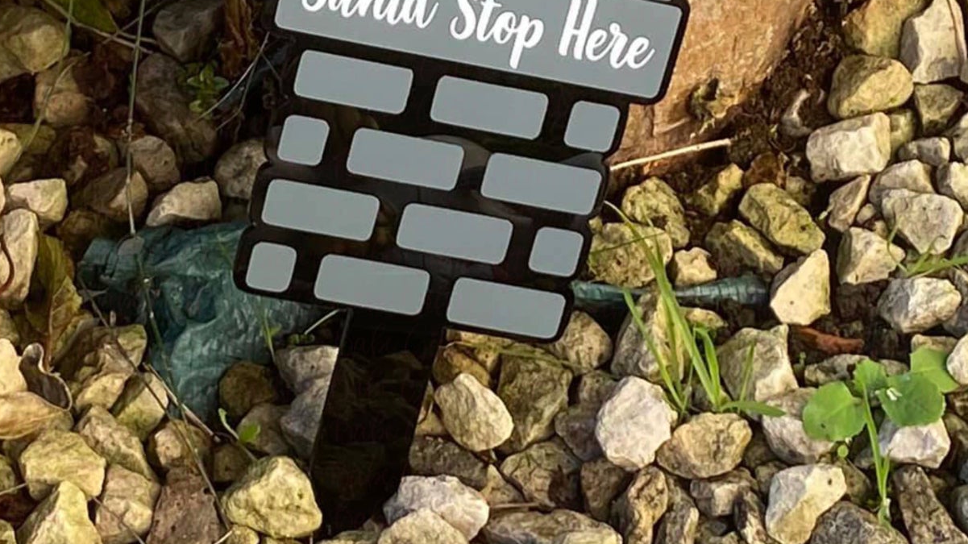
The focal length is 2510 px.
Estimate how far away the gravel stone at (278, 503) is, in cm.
65.7
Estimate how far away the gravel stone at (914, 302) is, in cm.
69.3
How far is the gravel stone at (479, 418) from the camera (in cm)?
67.5
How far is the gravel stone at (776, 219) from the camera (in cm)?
71.6
